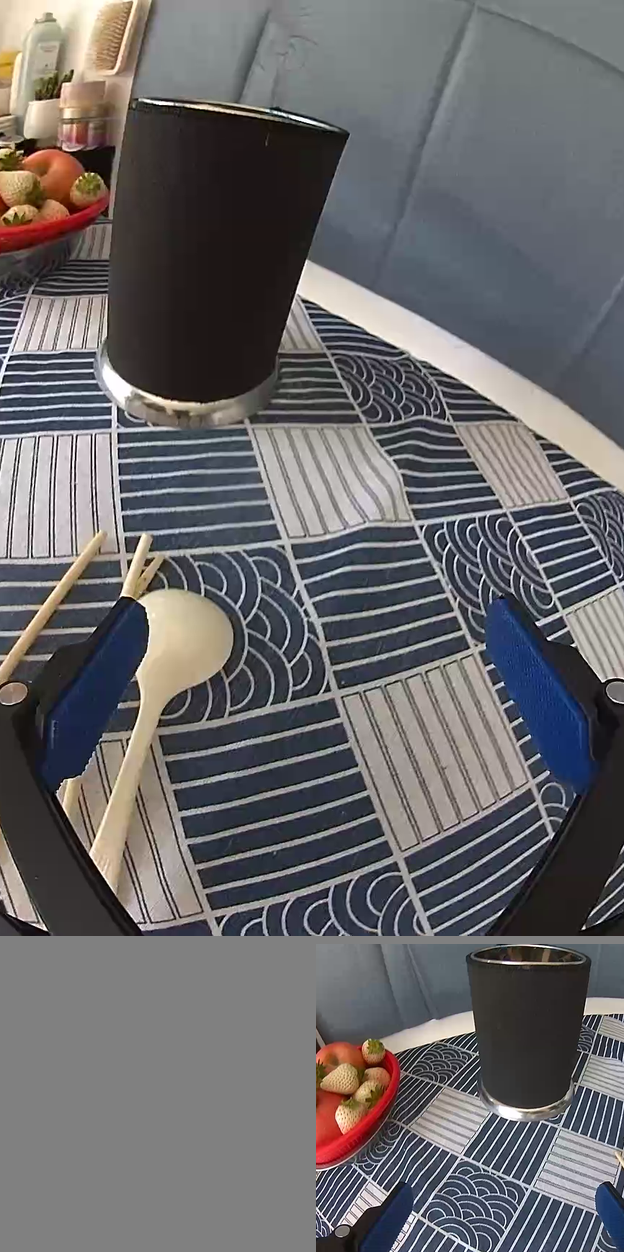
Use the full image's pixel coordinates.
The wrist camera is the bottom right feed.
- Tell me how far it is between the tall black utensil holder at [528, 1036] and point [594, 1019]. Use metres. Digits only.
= 0.280
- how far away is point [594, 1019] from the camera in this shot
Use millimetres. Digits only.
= 358
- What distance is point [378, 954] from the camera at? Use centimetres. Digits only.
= 30.1
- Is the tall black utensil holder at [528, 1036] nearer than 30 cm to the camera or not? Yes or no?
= Yes.
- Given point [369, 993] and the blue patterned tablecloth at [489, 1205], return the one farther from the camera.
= point [369, 993]
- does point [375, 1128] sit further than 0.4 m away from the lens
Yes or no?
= No.
